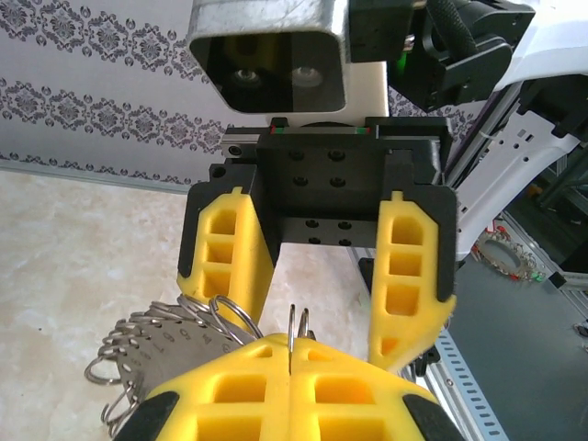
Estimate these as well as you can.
[INFO] farthest of the surface at 545,262 and the surface at 44,73: surface at 545,262
[INFO] the surface at 453,362 distance to camera (metres): 0.543
[INFO] nearer item, the surface at 203,265 vs the surface at 561,374: surface at 203,265
[INFO] the surface at 61,281 distance from lens (metres): 0.445
